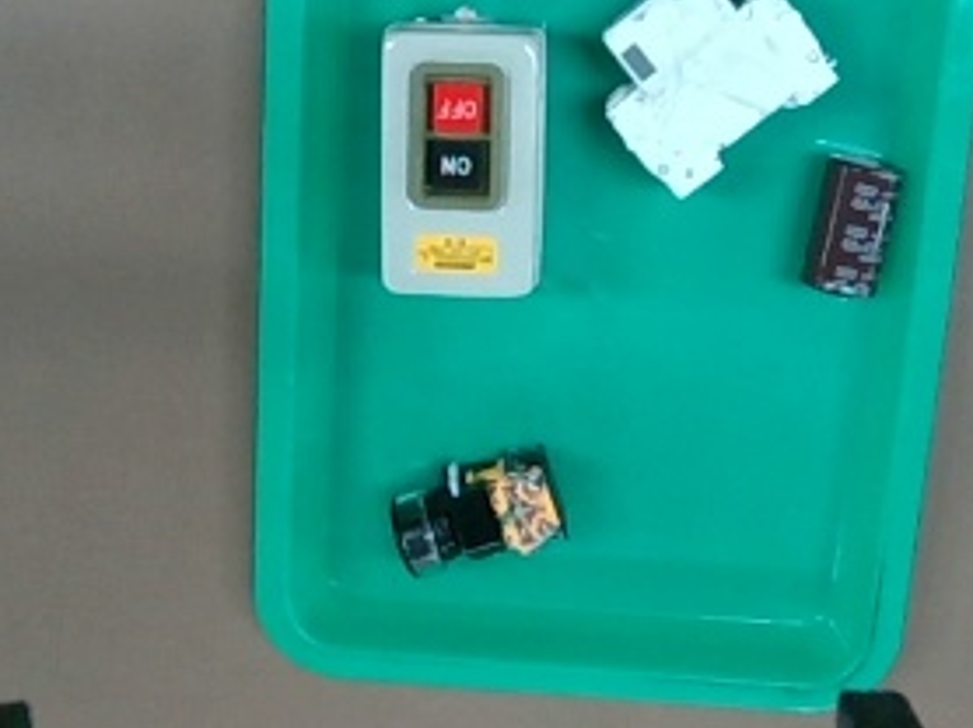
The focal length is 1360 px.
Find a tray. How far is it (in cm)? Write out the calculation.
Position in the image: (733, 414)
Endpoints: (265, 256), (946, 305)
Size in the image = sqrt((946 - 265)^2 + (305 - 256)^2) = 683 px
True size: about 25.6 cm
Depth = focal length * true size / size in the image = 1360 * 25.6 / 683 = 51.0 cm
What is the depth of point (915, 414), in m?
0.52
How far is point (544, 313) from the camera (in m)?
0.54
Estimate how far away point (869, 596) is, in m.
0.54
